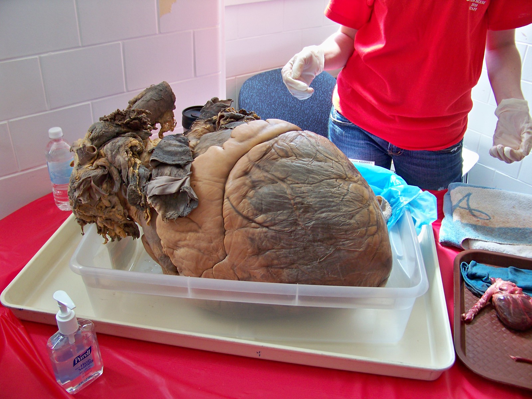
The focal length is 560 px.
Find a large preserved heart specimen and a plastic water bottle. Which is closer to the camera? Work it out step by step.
Large preserved heart specimen: pixel (231, 196), depth ≈ 91.0 cm
Plastic water bottle: pixel (59, 166), depth ≈ 135.4 cm
Comparison: 91.0 < 135.4
Closer to the camera: large preserved heart specimen
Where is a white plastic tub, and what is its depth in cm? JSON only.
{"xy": [258, 299], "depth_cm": 91.1}
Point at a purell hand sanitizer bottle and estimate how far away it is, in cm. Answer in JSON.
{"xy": [74, 348], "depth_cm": 86.1}
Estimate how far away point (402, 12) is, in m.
1.262
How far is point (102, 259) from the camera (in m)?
1.082
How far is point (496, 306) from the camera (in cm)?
99.7
